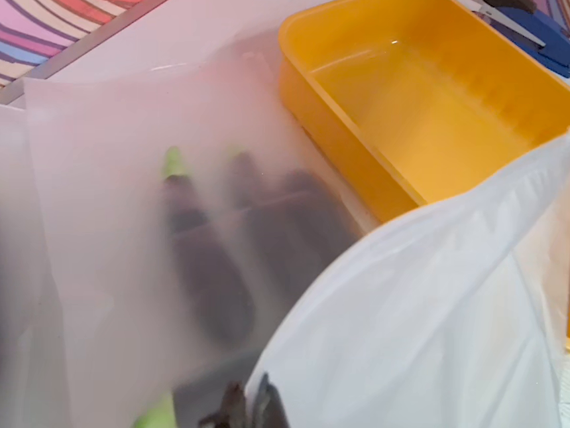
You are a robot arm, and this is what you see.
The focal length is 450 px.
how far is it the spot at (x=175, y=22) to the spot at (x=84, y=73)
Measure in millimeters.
That's roughly 128 millimeters.
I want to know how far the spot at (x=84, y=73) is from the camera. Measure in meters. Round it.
Roughly 0.42 meters.
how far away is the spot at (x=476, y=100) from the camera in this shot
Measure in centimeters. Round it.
51 centimeters from the camera.
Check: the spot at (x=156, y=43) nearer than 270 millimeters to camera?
No.
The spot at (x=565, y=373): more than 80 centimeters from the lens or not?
No.
